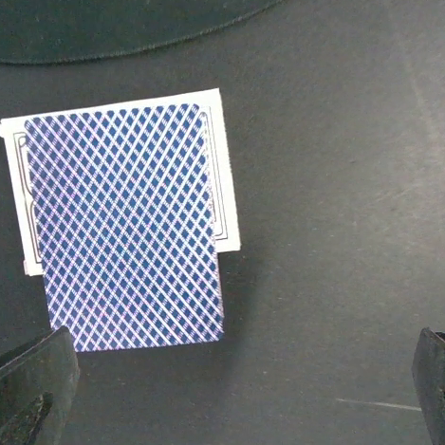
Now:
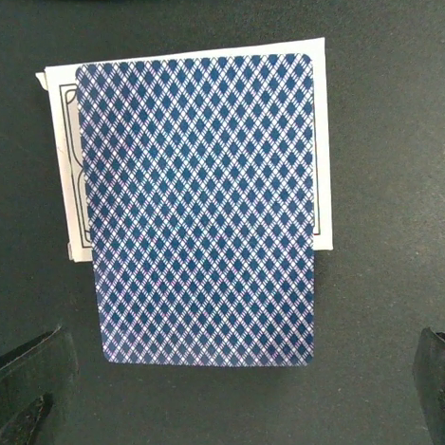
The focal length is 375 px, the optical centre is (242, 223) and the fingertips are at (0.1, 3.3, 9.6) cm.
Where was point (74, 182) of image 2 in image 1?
[27, 208]
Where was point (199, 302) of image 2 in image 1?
[129, 295]
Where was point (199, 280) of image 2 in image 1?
[127, 277]
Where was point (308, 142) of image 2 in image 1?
[203, 166]
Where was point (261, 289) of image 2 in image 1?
[177, 281]
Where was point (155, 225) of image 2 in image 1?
[91, 236]
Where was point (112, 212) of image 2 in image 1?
[56, 228]
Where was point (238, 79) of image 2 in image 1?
[147, 123]
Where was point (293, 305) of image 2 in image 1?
[203, 292]
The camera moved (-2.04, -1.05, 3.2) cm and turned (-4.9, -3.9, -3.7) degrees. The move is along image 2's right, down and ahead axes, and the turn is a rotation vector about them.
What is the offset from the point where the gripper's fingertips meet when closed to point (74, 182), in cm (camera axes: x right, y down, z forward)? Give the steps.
Match in image 1: (27, 208)
Lens distortion: small
Without the rotation = (27, 208) rotated by (4.9, 3.9, 3.7) degrees = (60, 164)
Disparity in y = 164 - 182 = -18 px
Pixels from centre = 164 - 223 = -59 px
Depth = (focal length × move down - pixels from centre × move ahead) / disparity = (375 × (-1.05) - (-59) × 3.2) / (-18) = (-393.75 - (-188.8)) / (-18) = -204.95 / (-18) = 11.4 cm
Right of the camera = (x - centre x) × depth / focal length = (74 - 242) × 11.4 / 375 = -5.1 cm
Down from the camera = (y - centre y) × depth / focal length = (182 - 223) × 11.4 / 375 = -1.2 cm
From the fingertips = (right, down, depth) - fingertips = (-5.1, -1.2, 11.4) - (0.1, 3.3, 9.6) = (-5.2, -4.5, 1.8) cm
If I closed now, would that point be between the fingertips? no
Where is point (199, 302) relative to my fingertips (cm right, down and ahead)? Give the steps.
Match in image 1: (129, 295)
Lens distortion: small
Without the rotation = (129, 295) rotated by (4.9, 3.9, 3.7) degrees = (154, 255)
Disparity in y = 255 - 302 = -47 px
Pixels from centre = 255 - 223 = 32 px
Depth = (focal length × move down - pixels from centre × move ahead) / disparity = (375 × (-1.05) - 32 × 3.2) / (-47) = (-393.75 - 102.4) / (-47) = -496.15 / (-47) = 10.6 cm
Right of the camera = (x - centre x) × depth / focal length = (199 - 242) × 10.6 / 375 = -1.2 cm
Down from the camera = (y - centre y) × depth / focal length = (302 - 223) × 10.6 / 375 = 2.2 cm
From the fingertips = (right, down, depth) - fingertips = (-1.2, 2.2, 10.6) - (0.1, 3.3, 9.6) = (-1.3, -1.1, 1.0) cm
If I closed now, would that point be between the fingertips? maybe
